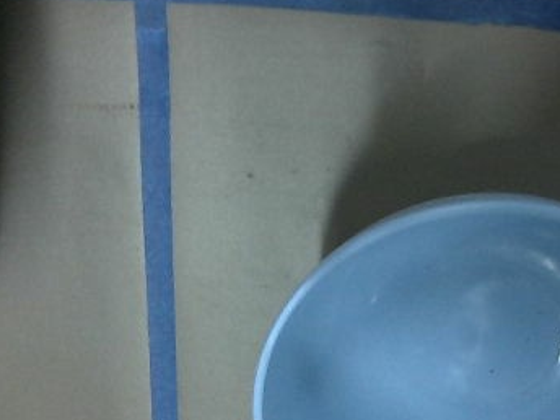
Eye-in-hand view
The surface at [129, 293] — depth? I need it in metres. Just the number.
0.273
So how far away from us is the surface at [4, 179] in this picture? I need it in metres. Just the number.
0.267
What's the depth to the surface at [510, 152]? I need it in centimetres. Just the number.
23.2
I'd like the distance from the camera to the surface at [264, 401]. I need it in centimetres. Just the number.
21.2
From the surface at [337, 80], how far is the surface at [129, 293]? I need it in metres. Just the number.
0.107
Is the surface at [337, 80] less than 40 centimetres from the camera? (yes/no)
Yes.
